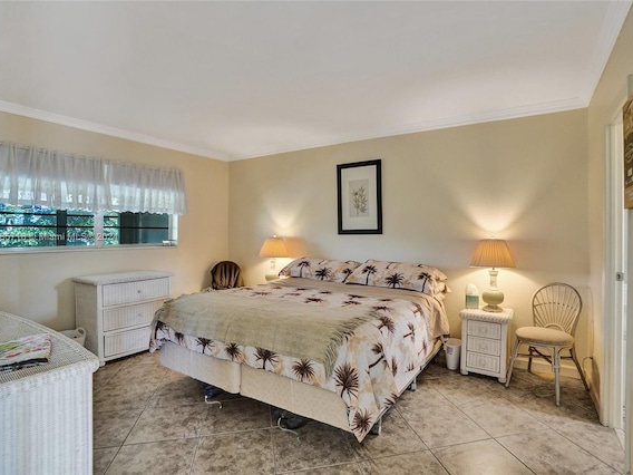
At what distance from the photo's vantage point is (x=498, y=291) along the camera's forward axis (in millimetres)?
2917

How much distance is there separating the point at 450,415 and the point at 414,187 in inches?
88.0

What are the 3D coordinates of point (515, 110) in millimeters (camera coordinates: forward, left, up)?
(2981, -1888, 1198)

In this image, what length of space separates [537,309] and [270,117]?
3.20m

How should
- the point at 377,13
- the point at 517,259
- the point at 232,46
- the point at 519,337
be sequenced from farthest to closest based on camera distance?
the point at 517,259
the point at 519,337
the point at 232,46
the point at 377,13

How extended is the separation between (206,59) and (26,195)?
2.30 meters

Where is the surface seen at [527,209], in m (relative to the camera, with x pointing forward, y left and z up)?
(2.98, -2.01, 0.27)

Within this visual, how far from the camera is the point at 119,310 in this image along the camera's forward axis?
11.3 ft

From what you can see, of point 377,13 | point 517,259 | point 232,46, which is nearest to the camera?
point 377,13

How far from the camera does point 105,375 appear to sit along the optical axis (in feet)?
10.1

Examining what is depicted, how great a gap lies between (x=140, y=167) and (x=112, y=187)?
40 centimetres

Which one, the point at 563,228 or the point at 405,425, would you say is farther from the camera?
the point at 563,228

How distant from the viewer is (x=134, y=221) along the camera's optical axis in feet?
13.4

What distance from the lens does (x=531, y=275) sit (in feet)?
9.77

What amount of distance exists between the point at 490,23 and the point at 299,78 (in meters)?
1.33

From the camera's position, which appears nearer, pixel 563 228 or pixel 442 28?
pixel 442 28

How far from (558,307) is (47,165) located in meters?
5.00

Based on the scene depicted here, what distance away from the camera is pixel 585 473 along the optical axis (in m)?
1.66

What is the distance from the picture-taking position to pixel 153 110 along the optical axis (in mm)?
3208

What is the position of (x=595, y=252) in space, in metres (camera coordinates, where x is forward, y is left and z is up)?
(2.42, -2.18, -0.12)

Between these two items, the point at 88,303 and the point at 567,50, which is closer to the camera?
the point at 567,50

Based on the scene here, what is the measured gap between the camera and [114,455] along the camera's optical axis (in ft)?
6.42

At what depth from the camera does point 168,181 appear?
167 inches
